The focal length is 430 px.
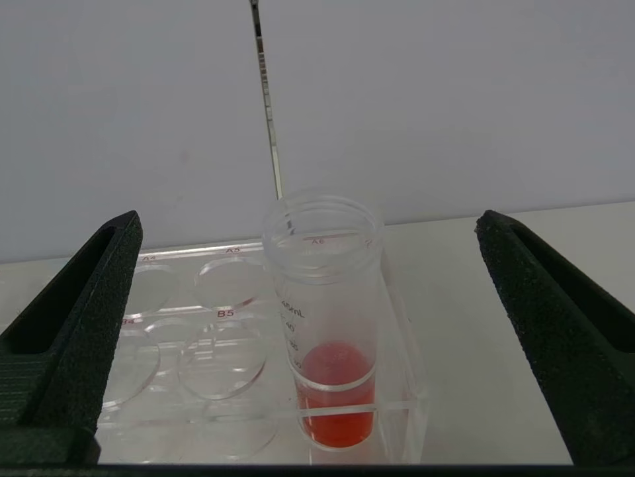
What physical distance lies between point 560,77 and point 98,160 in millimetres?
292

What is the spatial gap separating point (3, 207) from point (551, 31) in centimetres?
36.5

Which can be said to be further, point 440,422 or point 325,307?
point 440,422

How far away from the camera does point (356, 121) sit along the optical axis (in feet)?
0.893

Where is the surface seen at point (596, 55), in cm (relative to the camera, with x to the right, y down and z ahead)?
(16.2, -10.6, 26.3)

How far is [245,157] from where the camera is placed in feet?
0.911

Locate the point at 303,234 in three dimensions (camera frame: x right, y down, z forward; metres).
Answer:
(-0.011, -0.003, 0.308)

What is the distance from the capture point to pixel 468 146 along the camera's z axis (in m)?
0.293

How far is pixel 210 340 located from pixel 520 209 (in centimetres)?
24.9

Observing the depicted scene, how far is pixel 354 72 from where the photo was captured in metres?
0.252

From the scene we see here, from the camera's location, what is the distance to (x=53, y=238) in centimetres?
29.7

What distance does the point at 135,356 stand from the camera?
23.7 centimetres

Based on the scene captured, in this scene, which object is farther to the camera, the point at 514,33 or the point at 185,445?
the point at 514,33

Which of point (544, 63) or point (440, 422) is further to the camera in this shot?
point (544, 63)

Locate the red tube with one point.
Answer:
(332, 331)

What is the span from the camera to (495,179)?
1.029 ft

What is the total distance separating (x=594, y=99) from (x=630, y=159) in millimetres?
63

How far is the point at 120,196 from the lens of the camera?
282 millimetres
